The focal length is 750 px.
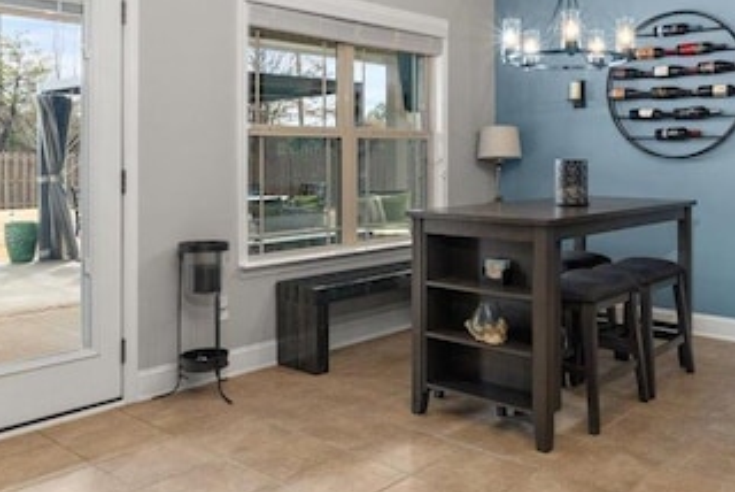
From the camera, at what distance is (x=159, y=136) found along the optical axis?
389 cm

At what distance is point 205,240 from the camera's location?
4.13 metres

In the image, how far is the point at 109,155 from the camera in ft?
12.2

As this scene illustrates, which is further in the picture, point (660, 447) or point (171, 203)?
point (171, 203)

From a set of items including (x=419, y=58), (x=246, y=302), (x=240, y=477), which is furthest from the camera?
(x=419, y=58)

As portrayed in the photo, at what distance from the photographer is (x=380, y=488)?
284 centimetres

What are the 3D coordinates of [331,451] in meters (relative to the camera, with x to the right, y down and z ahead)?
(-0.13, 0.83, 3.20)

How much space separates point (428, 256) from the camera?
11.5 ft

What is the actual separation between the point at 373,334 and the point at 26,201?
91.8 inches

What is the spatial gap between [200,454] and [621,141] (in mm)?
3486

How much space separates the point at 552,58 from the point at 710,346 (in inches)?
89.3

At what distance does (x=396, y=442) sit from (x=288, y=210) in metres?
1.88

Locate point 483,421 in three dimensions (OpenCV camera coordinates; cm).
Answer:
(54, 79, 344)

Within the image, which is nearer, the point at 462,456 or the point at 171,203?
the point at 462,456

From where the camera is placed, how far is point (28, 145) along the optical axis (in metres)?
3.50

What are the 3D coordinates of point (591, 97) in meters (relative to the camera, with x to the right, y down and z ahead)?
(1.65, -1.09, 5.26)

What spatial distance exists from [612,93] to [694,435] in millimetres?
2752

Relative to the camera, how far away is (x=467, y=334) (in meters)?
3.47

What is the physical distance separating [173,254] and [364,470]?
5.36ft

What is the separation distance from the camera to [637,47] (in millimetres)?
4910

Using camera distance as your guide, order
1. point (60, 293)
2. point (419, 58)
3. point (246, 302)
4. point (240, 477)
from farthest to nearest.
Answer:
point (419, 58), point (246, 302), point (60, 293), point (240, 477)

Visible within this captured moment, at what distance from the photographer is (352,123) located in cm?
498

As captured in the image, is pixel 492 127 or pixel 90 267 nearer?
pixel 90 267
